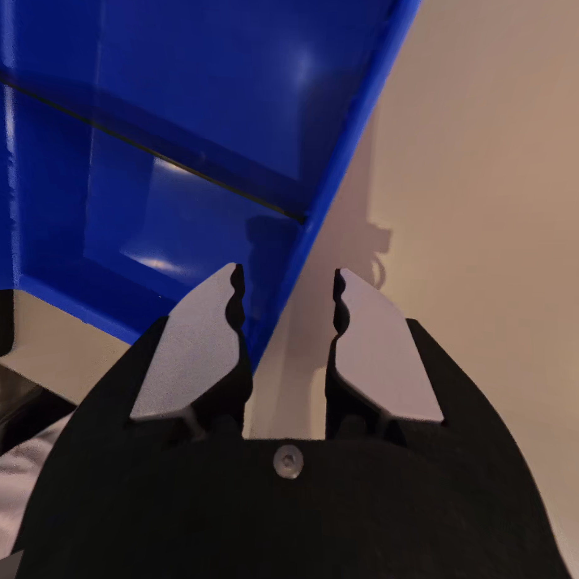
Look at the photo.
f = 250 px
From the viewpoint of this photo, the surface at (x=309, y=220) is 3.7 inches away.
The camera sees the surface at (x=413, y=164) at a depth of 6.4 inches.
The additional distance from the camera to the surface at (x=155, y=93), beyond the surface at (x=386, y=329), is 3.7 inches.
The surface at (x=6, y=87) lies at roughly 5.8 inches from the camera.
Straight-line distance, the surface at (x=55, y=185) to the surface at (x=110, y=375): 8.2 inches.
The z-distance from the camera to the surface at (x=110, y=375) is 2.7 inches.
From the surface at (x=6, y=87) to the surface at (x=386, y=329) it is 9.7 inches.
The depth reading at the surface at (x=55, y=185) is 7.6 inches.
